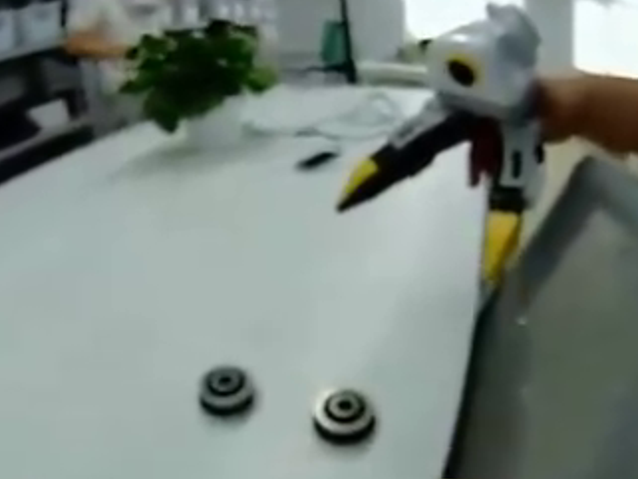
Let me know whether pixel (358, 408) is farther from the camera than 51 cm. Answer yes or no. No.
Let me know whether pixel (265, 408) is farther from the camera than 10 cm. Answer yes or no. Yes.
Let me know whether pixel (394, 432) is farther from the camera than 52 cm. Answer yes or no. No.
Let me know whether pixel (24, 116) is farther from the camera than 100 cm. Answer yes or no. Yes.
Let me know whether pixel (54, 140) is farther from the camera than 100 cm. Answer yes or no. Yes.
